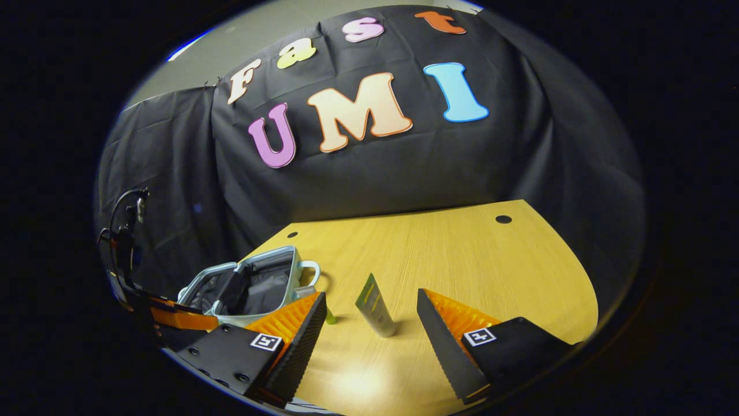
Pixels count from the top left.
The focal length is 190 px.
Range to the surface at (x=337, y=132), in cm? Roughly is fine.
Depth: 64 centimeters.
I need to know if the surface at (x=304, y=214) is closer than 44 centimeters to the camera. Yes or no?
No.
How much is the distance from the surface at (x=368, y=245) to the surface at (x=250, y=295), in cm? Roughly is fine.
Just about 41 centimeters.
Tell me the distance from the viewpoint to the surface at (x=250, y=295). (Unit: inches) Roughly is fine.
The depth is 16 inches.
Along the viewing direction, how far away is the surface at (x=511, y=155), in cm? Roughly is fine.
The depth is 51 centimeters.
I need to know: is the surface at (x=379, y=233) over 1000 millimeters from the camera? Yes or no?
No.
